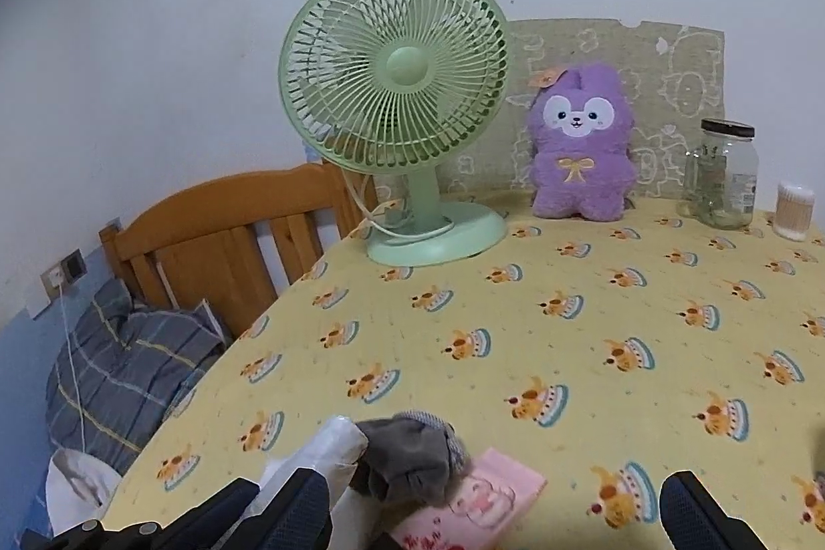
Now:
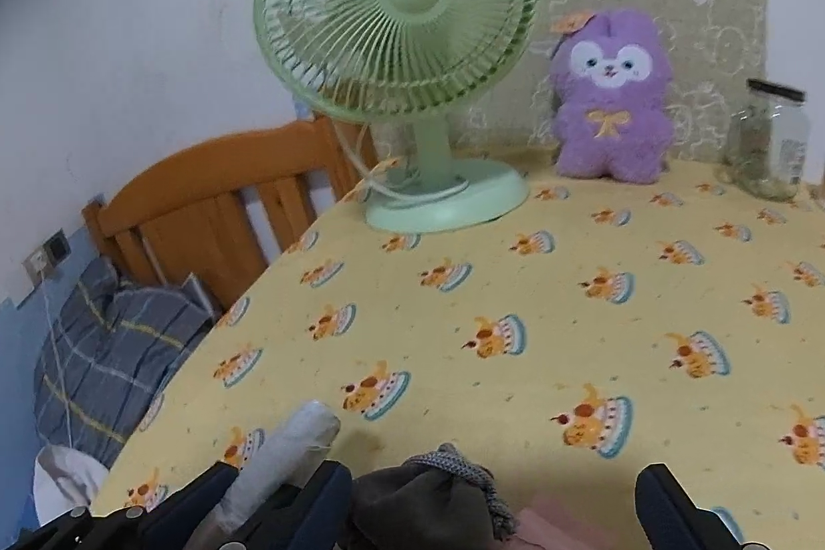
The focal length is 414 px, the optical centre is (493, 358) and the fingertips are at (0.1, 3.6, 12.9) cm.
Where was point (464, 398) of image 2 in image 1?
[440, 387]
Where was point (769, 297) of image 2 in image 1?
[702, 309]
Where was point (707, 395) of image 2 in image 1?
[632, 383]
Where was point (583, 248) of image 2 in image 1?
[545, 277]
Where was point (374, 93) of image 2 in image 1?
[375, 150]
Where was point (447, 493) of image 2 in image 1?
[419, 433]
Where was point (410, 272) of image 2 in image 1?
[403, 297]
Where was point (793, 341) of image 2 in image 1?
[719, 343]
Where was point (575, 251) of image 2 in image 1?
[539, 279]
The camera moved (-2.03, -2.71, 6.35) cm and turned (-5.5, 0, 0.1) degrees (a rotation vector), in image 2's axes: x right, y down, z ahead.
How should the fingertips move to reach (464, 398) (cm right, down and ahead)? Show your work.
In image 1: (440, 387)
Lens distortion: small
With the camera's turn undone = (440, 387) rotated by (5.5, 0, -0.1) degrees = (440, 347)
Parallax in y = 347 − 398 = -51 px
Pixels from centre = 347 − 358 = -11 px
Depth = (focal length × move down − pixels from centre × move ahead) / parallax = (414 × (-2.71) − (-11) × 6.35) / (-51) = (-1121.94 − (-69.85)) / (-51) = -1052.09 / (-51) = 20.6 cm
Right of the camera = (x − centre x) × depth / focal length = (464 − 493) × 20.6 / 414 = -1.4 cm
Down from the camera = (y − centre y) × depth / focal length = (398 − 358) × 20.6 / 414 = 2.0 cm
Offset = (right, down, depth) − fingertips = (-1.4, 2.0, 20.6) − (0.1, 3.6, 12.9) = (-1.5, -1.6, 7.7) cm
Between the fingers? no
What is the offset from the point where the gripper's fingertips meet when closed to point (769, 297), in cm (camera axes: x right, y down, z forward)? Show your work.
In image 1: (702, 309)
Lens distortion: too large to triangulate
Depth by eye ≈ 24.2 cm
Right of the camera ≈ 19.5 cm
Down from the camera ≈ -4.3 cm
Offset = (right, down, depth) − fingertips = (19.5, -4.3, 24.2) − (0.1, 3.6, 12.9) = (19.4, -7.9, 11.3) cm
Between the fingers? no
